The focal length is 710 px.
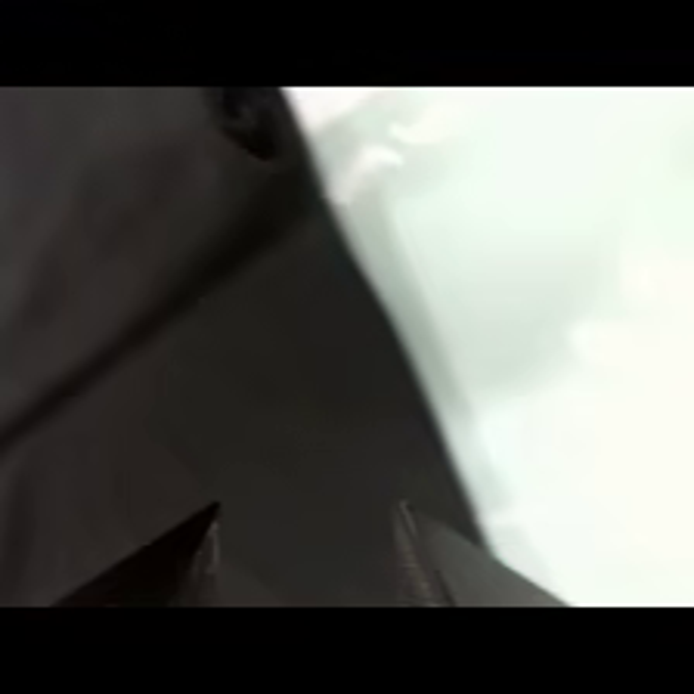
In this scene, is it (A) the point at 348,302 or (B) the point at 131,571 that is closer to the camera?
(B) the point at 131,571

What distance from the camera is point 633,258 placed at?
181 mm

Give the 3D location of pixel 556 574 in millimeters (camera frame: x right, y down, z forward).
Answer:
(79, 59, 222)

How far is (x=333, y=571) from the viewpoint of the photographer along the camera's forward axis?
0.270 metres

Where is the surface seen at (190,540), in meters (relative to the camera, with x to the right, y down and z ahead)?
(-0.026, 0.036, 0.164)

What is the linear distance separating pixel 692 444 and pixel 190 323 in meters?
0.179

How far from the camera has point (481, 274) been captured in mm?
207

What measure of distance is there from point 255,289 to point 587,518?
0.441 feet

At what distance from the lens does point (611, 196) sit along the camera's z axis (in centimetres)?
18.0

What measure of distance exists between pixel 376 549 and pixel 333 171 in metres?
0.133

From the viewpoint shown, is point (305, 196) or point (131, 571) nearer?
point (131, 571)

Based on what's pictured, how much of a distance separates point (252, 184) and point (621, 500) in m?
0.155

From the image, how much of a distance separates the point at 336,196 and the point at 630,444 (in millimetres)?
115

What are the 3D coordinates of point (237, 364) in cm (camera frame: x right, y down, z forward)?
(-2.5, -0.8, 27.3)

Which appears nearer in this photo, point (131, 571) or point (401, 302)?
point (131, 571)

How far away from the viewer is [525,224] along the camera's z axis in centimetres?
19.5

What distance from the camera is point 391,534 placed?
0.253m

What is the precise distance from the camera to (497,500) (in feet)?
0.740

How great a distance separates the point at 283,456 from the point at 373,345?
60 mm

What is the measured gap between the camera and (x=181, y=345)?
288mm

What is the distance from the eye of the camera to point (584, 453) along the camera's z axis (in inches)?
8.03
